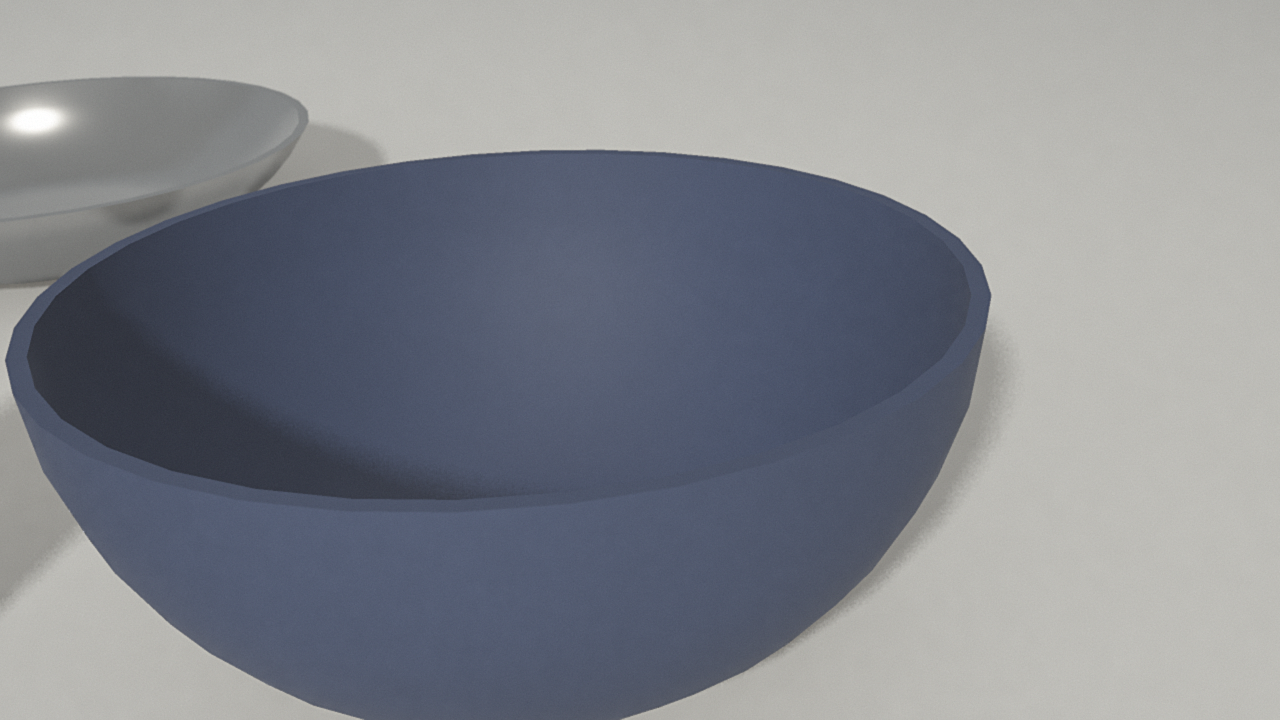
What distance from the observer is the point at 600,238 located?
0.318 m

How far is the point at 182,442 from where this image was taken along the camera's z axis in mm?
274

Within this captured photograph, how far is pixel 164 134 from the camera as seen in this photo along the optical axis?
1.704 ft

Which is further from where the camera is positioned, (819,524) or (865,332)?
(865,332)

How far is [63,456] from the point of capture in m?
0.203

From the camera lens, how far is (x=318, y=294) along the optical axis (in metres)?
0.306

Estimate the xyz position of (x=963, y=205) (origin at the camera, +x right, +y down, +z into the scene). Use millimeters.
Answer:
(97, -46, 470)

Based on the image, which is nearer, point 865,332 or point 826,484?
point 826,484

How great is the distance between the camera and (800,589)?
206 millimetres

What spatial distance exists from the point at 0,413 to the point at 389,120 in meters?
0.257

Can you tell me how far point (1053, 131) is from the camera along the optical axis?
540 millimetres

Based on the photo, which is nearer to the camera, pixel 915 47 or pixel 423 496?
pixel 423 496

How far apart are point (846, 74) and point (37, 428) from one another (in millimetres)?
468

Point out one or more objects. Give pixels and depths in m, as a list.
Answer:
- bowl (503, 392): 0.315 m

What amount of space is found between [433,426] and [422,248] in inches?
1.43

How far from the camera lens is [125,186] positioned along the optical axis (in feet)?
1.661

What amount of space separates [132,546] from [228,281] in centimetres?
10.0

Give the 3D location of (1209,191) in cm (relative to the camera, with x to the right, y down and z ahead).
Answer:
(17.3, -5.1, 47.3)
